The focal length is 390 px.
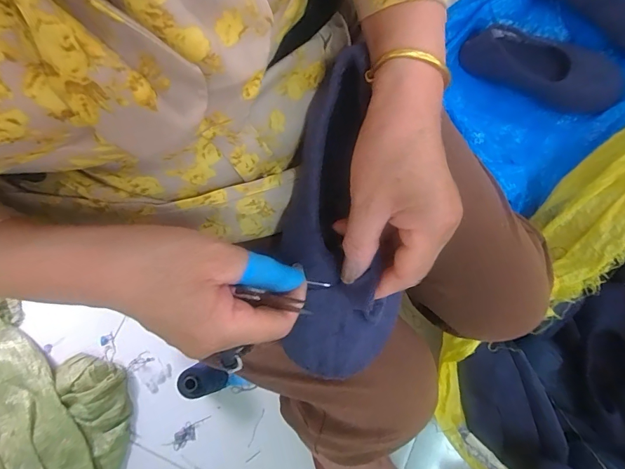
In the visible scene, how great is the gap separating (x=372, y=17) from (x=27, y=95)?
193 mm

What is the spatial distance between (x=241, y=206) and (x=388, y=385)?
0.605 feet

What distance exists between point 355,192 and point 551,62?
57.2 centimetres

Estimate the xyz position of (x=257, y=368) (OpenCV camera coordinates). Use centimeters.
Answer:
(-4.4, 11.0, 32.3)

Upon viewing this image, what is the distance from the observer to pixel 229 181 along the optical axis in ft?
0.978

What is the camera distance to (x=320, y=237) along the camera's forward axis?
28.4cm

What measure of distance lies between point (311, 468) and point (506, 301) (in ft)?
1.901

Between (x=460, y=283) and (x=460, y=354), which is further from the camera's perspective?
(x=460, y=354)

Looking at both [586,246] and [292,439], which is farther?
[292,439]

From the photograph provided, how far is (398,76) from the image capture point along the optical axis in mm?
228

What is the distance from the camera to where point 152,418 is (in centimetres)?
76.5

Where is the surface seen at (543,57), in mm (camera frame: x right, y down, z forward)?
(379, -290, 616)

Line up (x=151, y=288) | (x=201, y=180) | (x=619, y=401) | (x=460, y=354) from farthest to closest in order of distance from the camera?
(x=619, y=401) > (x=460, y=354) > (x=201, y=180) > (x=151, y=288)

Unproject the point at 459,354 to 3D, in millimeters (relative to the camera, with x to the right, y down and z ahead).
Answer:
(186, 152, 481)

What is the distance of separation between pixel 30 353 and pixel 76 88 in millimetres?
807

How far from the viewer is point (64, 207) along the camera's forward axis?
28.4 cm

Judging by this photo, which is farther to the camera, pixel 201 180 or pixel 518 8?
pixel 518 8

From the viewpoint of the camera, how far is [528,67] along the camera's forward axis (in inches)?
24.97

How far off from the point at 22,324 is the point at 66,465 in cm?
28.4

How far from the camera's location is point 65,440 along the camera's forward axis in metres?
0.731

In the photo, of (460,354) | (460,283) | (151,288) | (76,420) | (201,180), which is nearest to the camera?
(151,288)

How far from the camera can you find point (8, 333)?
79.3 centimetres

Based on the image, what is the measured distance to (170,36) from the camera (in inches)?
6.56
